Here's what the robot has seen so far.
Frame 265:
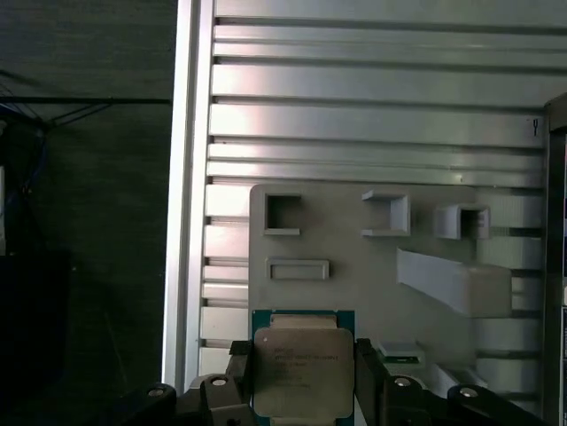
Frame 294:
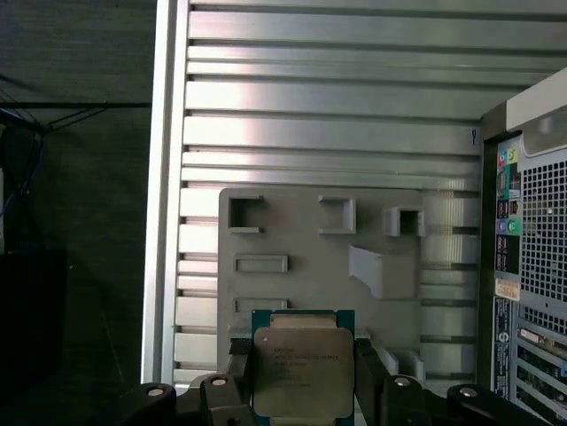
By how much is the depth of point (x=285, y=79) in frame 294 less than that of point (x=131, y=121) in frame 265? 825 mm
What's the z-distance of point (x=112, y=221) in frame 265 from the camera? 1205 mm
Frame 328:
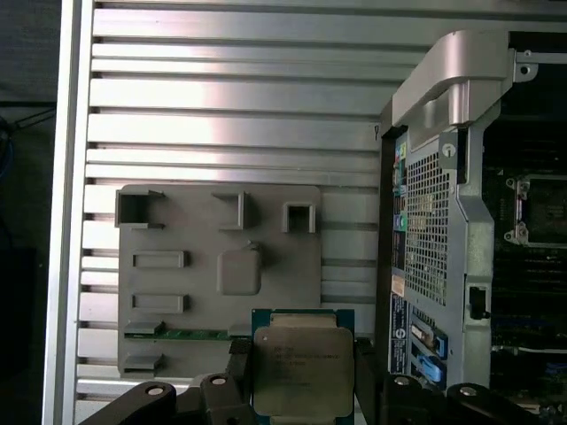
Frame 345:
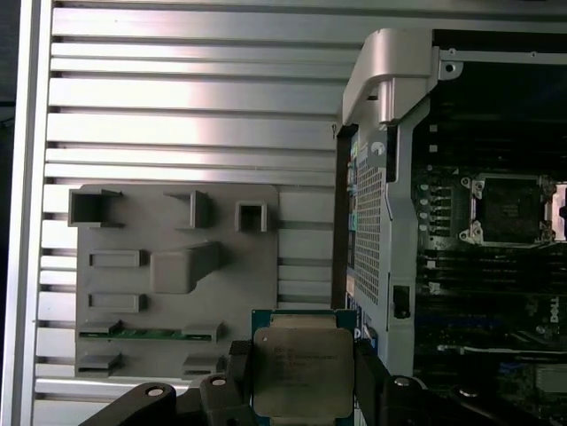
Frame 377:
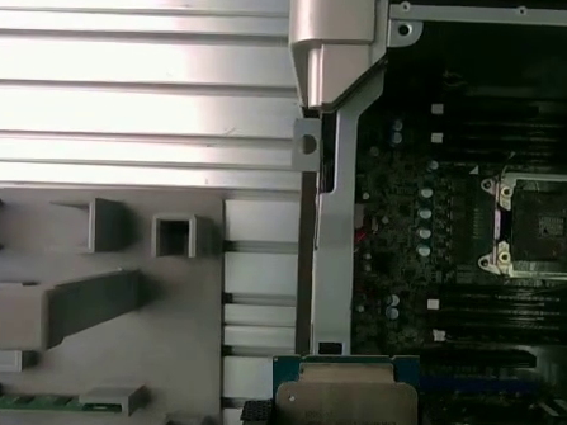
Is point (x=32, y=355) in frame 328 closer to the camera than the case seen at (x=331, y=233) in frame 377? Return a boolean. false
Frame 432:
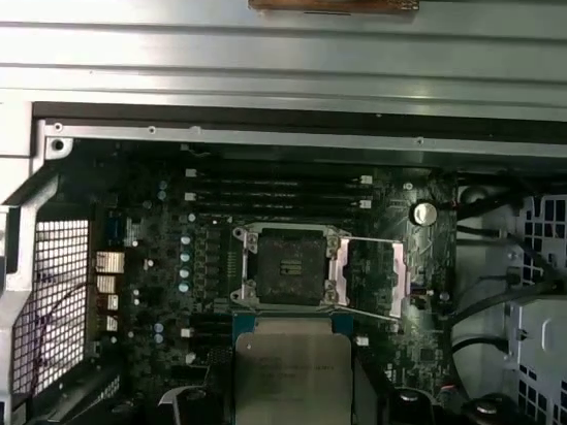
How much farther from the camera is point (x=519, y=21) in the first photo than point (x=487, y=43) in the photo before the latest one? 102 mm
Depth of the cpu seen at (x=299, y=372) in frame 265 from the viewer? 150 mm
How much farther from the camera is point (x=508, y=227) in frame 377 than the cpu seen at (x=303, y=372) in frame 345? 199 mm
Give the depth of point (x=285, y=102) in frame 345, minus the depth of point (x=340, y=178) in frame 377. 160 mm
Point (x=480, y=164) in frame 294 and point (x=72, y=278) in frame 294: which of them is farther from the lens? point (x=72, y=278) in frame 294
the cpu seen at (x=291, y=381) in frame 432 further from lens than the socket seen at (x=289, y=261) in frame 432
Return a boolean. false
